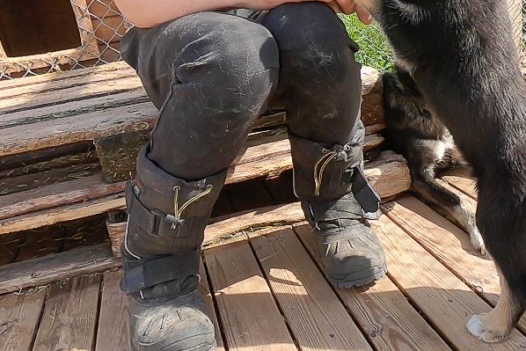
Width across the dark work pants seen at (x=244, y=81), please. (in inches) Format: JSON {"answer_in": 13.4}
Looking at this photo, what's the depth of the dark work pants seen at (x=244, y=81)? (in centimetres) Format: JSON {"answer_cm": 90.6}
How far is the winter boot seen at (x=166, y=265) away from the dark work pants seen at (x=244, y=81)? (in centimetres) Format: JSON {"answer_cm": 36.1}
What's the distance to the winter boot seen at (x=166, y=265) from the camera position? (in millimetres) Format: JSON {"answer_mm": 1021}
